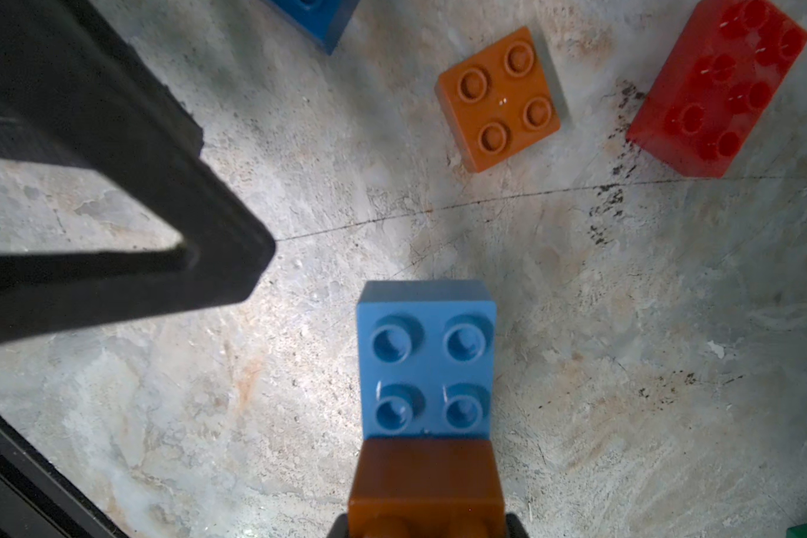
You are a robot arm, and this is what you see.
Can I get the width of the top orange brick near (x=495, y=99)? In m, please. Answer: 0.033 m wide.
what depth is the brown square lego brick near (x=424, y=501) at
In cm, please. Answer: The brown square lego brick near (x=424, y=501) sits about 7.7 cm away.
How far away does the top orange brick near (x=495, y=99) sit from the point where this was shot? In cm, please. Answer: The camera is 12.9 cm from the top orange brick near (x=495, y=99).
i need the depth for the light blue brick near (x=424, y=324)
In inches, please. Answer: About 3.5 in.
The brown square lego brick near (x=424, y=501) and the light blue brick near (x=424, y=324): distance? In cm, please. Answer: 3.4 cm or so.
